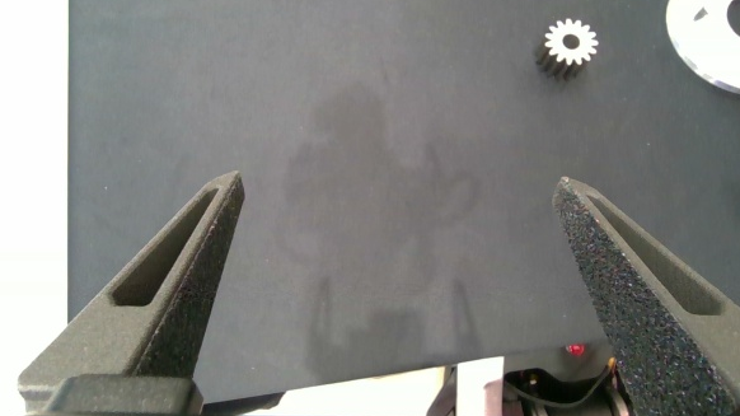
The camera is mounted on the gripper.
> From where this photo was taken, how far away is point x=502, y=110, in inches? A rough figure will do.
~14 in.
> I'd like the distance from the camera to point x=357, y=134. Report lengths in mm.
~361 mm.
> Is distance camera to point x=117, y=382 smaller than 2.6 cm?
No.
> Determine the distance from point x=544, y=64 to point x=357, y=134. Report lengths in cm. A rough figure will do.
~17 cm.
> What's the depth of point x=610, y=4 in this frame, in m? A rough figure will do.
~0.38 m.
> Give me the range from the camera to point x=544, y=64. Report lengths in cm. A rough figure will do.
~36 cm.
